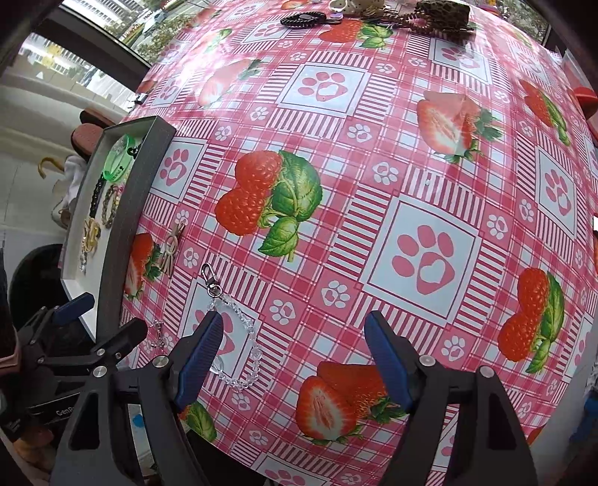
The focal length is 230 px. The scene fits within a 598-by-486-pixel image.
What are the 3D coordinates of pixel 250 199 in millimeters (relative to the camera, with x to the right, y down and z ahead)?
(-35, -46, 184)

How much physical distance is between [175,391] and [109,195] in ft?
1.119

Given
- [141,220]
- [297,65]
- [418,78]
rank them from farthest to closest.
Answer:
[141,220] > [297,65] > [418,78]

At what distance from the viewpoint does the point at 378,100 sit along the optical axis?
0.518 ft

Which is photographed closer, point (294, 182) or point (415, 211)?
point (415, 211)

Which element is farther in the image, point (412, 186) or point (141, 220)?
point (141, 220)

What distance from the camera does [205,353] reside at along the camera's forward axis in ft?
0.294

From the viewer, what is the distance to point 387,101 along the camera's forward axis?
0.510 ft

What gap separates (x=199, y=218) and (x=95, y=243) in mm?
226

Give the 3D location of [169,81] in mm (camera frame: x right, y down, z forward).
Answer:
(-209, -296, 264)

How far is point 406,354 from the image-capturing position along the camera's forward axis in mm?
77

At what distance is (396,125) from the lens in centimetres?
15.2

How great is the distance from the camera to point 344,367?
0.148 m

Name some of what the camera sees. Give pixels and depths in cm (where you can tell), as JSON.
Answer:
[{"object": "table", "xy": [373, 186], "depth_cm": 15.5}, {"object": "bead chain", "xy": [239, 336]}]

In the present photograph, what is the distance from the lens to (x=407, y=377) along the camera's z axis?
6.5 cm

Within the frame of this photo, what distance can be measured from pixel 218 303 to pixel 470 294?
0.650 feet

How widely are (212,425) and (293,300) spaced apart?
6.46 inches

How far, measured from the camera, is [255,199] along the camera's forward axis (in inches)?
7.17
